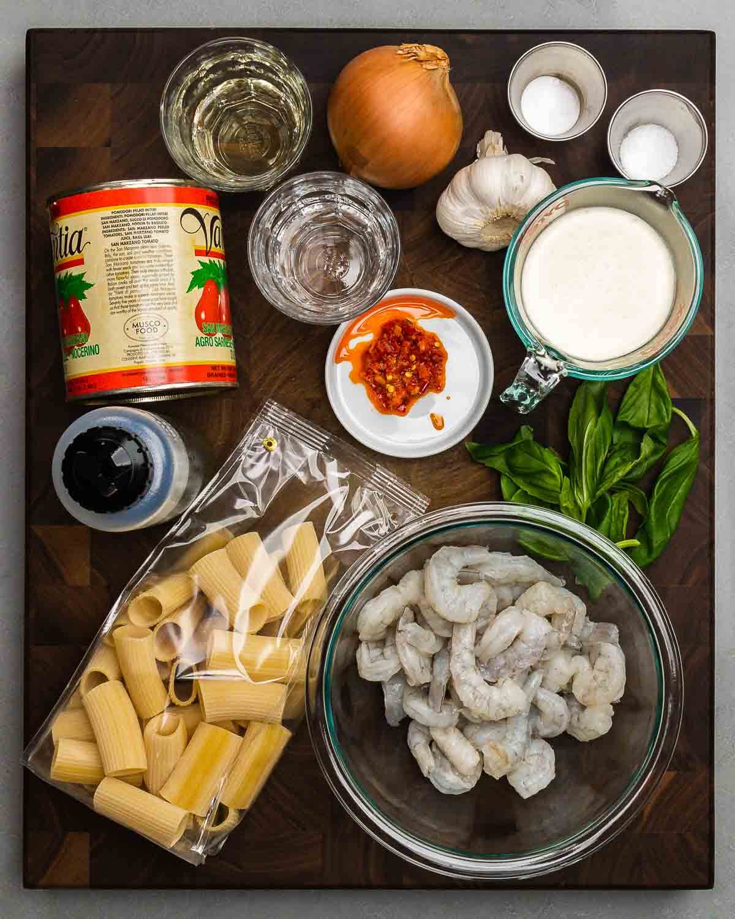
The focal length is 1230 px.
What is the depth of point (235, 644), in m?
0.673
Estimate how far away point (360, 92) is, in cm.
66.9
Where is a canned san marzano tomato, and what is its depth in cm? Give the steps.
Pixel: (141, 291)
Endpoints: (127, 183), (156, 400)
Size in pixels = √((156 − 127)² + (400 − 183)²) = 219 px
Real size ≈ 11.7 cm
Distance = focal length × real size / size in pixels = 1230 × 11.7 / 219 = 65.7 cm
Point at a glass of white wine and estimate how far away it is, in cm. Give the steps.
Pixel: (236, 115)
Endpoints: (229, 38), (242, 190)
Size in pixels = √((242 − 229)² + (190 − 38)²) = 153 px
Real size ≈ 8.8 cm
Distance = focal length × real size / size in pixels = 1230 × 8.8 / 153 = 70.7 cm
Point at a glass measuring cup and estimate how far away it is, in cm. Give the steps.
Pixel: (626, 364)
Endpoints: (516, 410), (665, 187)
Size in pixels = √((665 − 516)² + (410 − 187)²) = 268 px
Real size ≈ 14.7 cm
Distance = focal length × real size / size in pixels = 1230 × 14.7 / 268 = 67.5 cm
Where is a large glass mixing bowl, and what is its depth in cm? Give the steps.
Pixel: (492, 803)
Endpoints: (351, 814), (657, 597)
Size in pixels = √((657 − 351)² + (814 − 597)²) = 375 px
Real size ≈ 20.1 cm
Distance = focal length × real size / size in pixels = 1230 × 20.1 / 375 = 65.9 cm
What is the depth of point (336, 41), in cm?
71.7
